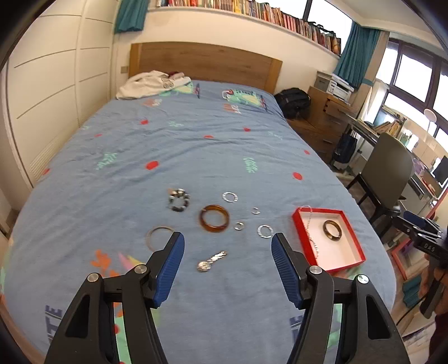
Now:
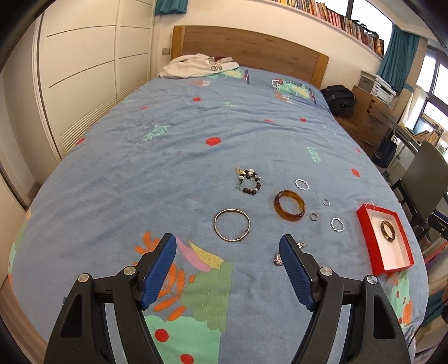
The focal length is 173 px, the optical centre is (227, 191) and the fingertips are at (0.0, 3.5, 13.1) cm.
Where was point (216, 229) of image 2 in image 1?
[149, 243]
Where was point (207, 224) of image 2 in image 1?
[141, 240]
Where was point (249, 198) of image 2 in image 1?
[177, 215]
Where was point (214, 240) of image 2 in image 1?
[147, 253]
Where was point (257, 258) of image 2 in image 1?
[182, 266]
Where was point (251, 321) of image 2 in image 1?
[180, 318]
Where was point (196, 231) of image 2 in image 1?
[133, 246]
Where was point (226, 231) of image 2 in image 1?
[156, 245]
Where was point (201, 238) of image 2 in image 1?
[137, 252]
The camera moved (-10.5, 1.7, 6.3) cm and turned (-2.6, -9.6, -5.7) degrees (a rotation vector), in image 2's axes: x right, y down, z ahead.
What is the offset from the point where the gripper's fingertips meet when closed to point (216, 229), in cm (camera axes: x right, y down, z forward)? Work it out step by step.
Same point in image 1: (149, 243)
Lens distortion: too large to triangulate
Depth by eye ≈ 31.0 cm
Right of the camera ≈ -2.0 cm
Down from the camera ≈ 7.0 cm
Offset = (right, down, depth) - fingertips = (-2.0, 7.0, 31.0) - (0.0, 3.5, 13.1) = (-2.0, 3.5, 17.9) cm
Would closing now pinch that exact spot? no
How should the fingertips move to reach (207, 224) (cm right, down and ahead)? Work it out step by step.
Same point in image 1: (141, 240)
Lens distortion: too large to triangulate
Depth by eye ≈ 31.2 cm
Right of the camera ≈ -3.8 cm
Down from the camera ≈ 6.2 cm
Offset = (right, down, depth) - fingertips = (-3.8, 6.2, 31.2) - (0.0, 3.5, 13.1) = (-3.8, 2.7, 18.1) cm
Would closing now pinch that exact spot? no
